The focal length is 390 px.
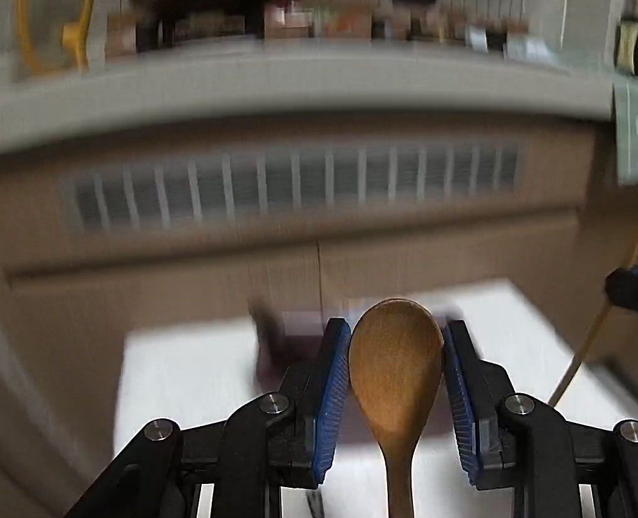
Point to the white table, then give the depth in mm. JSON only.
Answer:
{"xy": [190, 382], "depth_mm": 416}

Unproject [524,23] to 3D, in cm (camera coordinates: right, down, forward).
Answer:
(56.7, -68.3, 85.1)

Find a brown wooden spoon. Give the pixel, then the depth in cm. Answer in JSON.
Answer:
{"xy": [396, 385], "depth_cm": 10.5}

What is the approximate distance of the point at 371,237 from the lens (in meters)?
0.486

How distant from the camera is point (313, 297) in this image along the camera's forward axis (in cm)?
50.7

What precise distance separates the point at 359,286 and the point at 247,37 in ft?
1.302

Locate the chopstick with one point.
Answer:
(633, 256)

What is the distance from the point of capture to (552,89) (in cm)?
37.9

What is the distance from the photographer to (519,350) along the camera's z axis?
0.434 m

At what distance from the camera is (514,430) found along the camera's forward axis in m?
0.068

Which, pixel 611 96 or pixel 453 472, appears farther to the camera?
pixel 611 96

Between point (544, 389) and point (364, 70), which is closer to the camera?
point (364, 70)

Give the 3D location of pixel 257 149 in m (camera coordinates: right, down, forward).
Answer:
(-0.066, -0.112, 0.389)

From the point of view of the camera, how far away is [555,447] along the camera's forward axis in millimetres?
57

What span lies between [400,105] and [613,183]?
0.433 metres

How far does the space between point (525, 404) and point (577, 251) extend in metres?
0.647

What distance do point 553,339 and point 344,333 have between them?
1.475 feet

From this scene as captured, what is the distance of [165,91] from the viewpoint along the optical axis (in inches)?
12.39

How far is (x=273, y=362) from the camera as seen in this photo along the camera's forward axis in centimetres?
32.4

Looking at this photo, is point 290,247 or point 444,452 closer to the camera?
point 444,452
